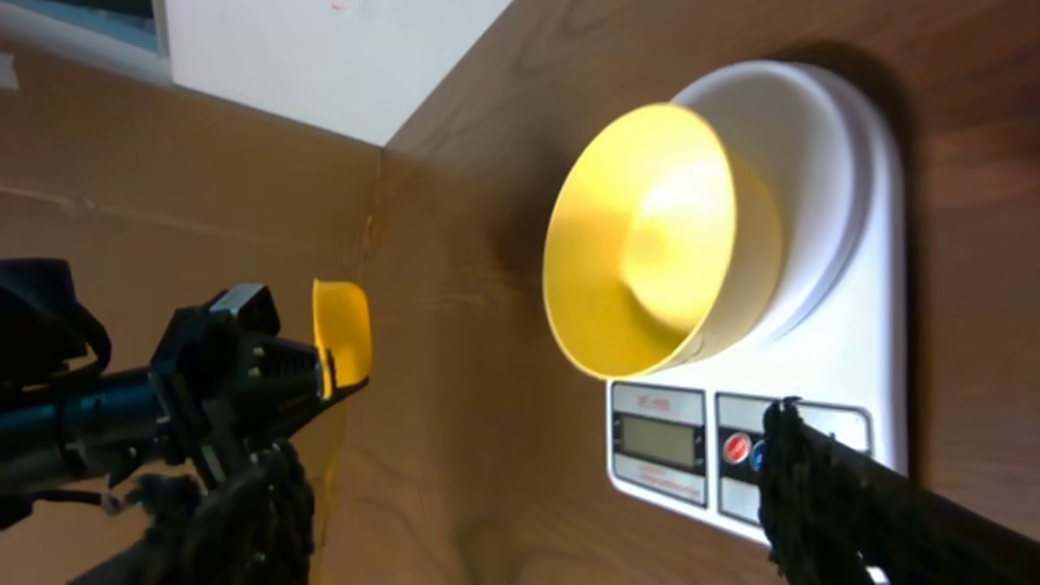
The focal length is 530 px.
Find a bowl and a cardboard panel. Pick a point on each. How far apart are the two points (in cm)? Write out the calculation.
Bowl: pixel (652, 244), depth ≈ 27.3 cm
Cardboard panel: pixel (194, 179), depth ≈ 82.5 cm
Offset in the image plane ≈ 59.6 cm
Depth offset = 82.5 - 27.3 = 55.2 cm
Distance = √(offset in the image plane² + depth offset²) = √(59.6² + 55.2²) = 81.2 cm
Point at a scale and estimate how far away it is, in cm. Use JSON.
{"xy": [853, 179], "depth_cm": 19.1}
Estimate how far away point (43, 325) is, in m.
0.277
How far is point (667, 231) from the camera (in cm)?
26.6
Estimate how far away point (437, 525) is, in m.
0.524
